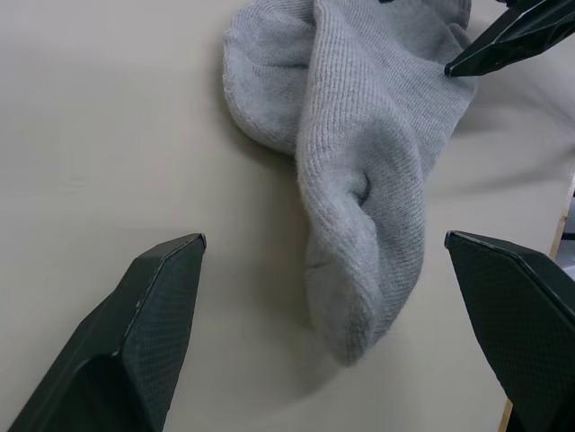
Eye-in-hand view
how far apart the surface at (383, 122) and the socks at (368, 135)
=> 0.5 centimeters
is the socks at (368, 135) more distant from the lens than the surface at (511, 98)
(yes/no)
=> No
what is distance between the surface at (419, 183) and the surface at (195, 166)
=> 6.8 centimeters
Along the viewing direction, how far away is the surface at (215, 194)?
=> 11.0 centimeters
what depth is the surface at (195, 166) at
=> 11.1 centimeters
